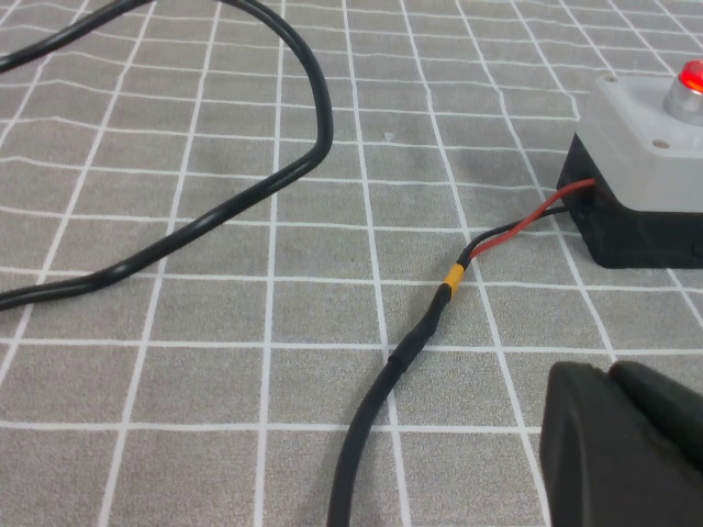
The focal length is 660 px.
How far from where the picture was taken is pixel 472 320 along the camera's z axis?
29.3 centimetres

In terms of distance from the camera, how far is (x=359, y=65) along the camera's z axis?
1.522 feet

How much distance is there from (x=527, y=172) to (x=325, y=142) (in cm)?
14.3

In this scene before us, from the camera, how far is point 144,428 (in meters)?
0.242

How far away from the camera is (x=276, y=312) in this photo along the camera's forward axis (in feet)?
0.945

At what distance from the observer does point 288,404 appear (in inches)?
9.99

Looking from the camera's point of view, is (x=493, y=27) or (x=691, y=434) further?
(x=493, y=27)

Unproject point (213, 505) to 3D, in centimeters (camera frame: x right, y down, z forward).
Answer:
(-4.3, 7.8, 22.3)

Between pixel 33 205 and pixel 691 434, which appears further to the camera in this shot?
pixel 33 205

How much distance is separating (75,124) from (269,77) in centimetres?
12.8

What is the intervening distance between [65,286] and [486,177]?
0.739ft

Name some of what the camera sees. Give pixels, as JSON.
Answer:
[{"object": "black cable", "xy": [220, 209]}]

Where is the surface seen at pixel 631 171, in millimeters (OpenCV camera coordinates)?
(126, -44, 294)

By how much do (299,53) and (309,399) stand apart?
0.163m

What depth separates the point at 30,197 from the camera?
1.096ft

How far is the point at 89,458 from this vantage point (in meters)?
0.232

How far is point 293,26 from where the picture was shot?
19.78 inches

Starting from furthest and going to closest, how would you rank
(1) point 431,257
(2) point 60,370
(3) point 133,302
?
(1) point 431,257 → (3) point 133,302 → (2) point 60,370
